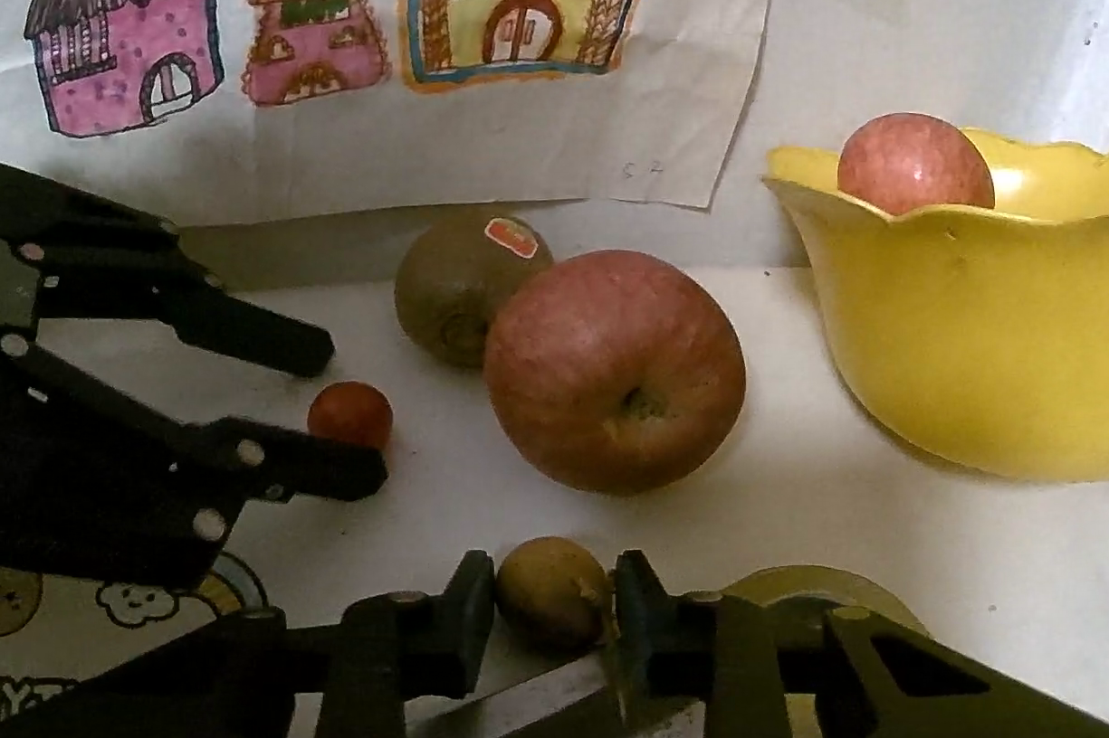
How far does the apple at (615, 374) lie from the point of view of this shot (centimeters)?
Roughly 16.6 cm
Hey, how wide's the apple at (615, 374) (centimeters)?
Roughly 6.6 cm
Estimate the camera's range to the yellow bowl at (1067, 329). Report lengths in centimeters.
Roughly 13.3 cm
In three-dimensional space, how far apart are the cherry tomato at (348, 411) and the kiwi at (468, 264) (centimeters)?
Roughly 6.1 cm
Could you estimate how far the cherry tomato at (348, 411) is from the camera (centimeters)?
Roughly 19.0 cm
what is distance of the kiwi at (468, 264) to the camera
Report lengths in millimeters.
Roughly 212 mm
